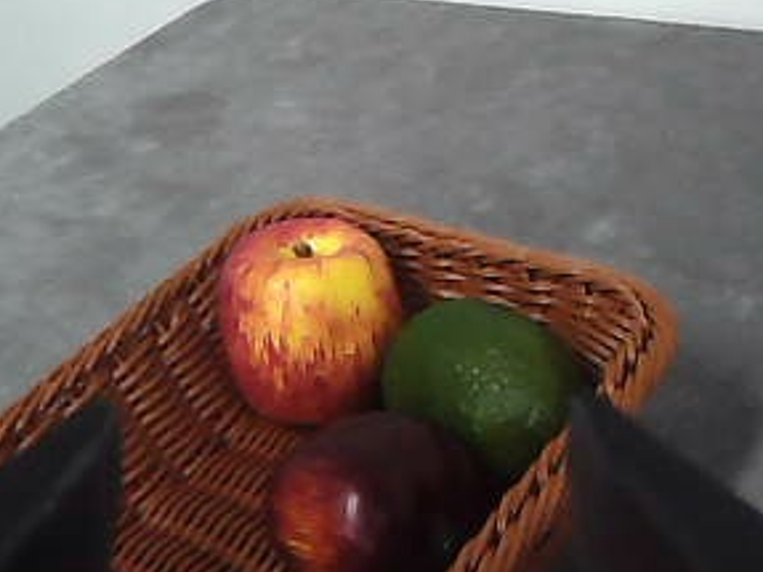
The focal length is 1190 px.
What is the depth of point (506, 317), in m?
0.399
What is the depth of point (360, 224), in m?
0.473
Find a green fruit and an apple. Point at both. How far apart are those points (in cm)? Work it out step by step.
Green fruit: at (471, 365), depth ≈ 38.4 cm
Apple: at (378, 498), depth ≈ 34.3 cm
Difference across the image ≈ 4.4 cm
Depth difference = 38.4 - 34.3 = 4.1 cm
Distance = sqrt(difference across the image^2 + depth difference^2) = sqrt(4.4^2 + 4.1^2) = 6.0 cm
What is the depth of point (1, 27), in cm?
116.8
